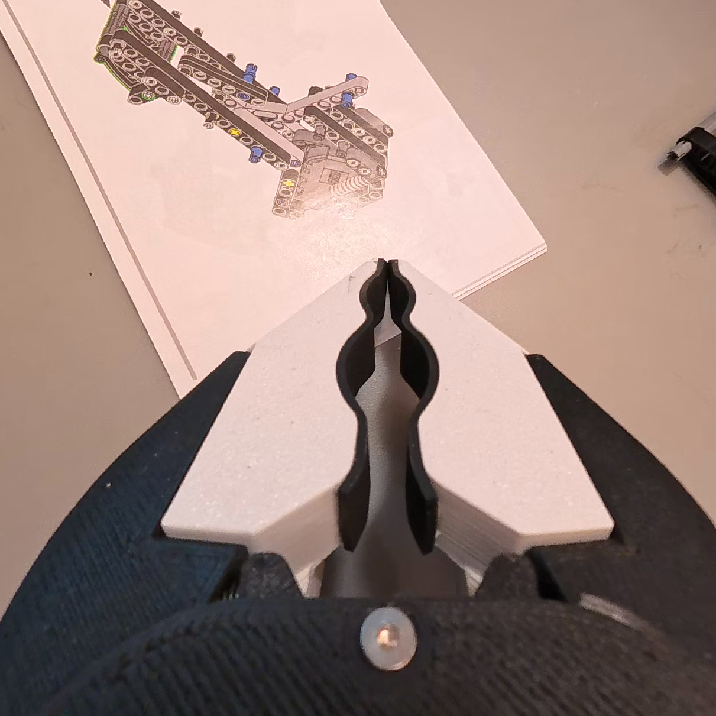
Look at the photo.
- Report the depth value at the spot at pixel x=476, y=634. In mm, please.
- 53 millimetres
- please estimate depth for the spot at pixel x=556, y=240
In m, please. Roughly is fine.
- 0.16 metres
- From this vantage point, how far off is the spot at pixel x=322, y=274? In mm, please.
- 153 millimetres
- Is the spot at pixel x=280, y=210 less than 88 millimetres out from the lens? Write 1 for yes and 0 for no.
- 0
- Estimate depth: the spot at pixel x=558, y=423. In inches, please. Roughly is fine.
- 3 inches
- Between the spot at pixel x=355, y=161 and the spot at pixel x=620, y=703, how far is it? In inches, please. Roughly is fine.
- 6 inches
